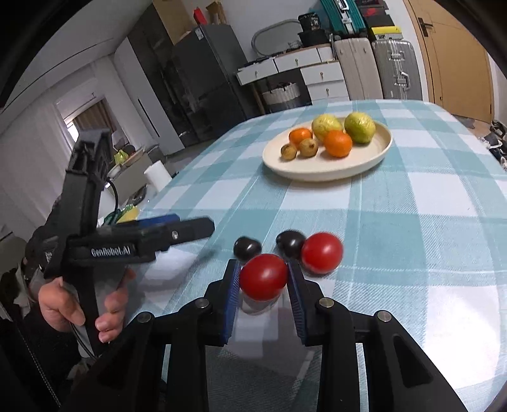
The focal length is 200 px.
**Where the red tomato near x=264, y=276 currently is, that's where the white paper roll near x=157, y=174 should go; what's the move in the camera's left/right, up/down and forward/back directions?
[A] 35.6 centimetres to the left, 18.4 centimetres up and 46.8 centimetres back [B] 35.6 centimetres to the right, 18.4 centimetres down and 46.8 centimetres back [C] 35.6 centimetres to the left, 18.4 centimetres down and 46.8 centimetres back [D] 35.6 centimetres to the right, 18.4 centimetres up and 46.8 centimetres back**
B

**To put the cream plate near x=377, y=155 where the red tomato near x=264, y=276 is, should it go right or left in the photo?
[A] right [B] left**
B

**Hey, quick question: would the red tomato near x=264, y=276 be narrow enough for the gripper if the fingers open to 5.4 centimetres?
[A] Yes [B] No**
A

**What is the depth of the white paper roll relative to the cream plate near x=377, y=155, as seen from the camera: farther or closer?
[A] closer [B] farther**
B

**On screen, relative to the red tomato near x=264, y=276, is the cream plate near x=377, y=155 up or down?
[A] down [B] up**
B

